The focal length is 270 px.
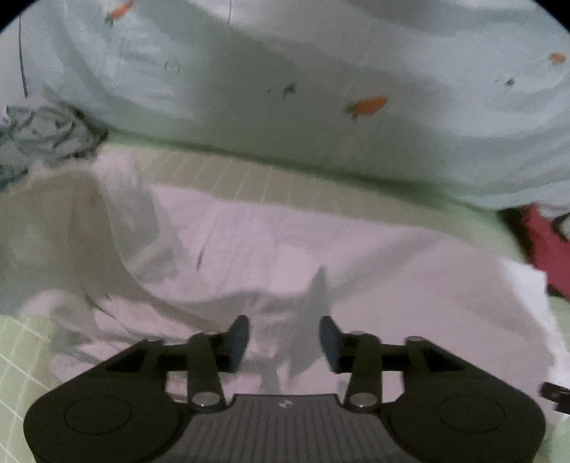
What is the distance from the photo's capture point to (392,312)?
28.2 centimetres

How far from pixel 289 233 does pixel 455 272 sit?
0.778 ft

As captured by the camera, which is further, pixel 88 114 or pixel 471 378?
pixel 88 114

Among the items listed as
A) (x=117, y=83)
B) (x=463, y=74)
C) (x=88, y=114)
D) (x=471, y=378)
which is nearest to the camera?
(x=471, y=378)

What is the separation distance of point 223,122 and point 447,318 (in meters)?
0.456

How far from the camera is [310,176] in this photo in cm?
46.3

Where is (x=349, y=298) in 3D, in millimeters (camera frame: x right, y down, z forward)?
(65, 47, 287)

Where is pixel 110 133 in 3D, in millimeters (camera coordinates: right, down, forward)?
(-433, -295, 489)

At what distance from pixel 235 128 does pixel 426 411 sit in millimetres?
472

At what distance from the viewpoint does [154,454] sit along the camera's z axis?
38 mm

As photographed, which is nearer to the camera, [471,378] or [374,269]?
[471,378]

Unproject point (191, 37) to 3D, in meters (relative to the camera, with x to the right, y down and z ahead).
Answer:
(-0.150, -0.330, 0.286)

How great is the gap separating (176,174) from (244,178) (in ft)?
0.384

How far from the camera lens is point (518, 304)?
1.092ft

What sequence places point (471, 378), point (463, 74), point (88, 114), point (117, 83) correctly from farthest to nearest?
1. point (88, 114)
2. point (117, 83)
3. point (463, 74)
4. point (471, 378)

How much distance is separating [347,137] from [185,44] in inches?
12.15

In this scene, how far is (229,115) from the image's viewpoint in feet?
1.319

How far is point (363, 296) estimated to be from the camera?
291mm

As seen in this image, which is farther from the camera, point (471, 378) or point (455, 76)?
point (455, 76)

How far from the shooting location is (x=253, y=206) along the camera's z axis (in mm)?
372

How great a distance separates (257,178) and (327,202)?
0.405ft

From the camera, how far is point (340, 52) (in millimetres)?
286

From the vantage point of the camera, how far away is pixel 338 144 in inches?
16.56
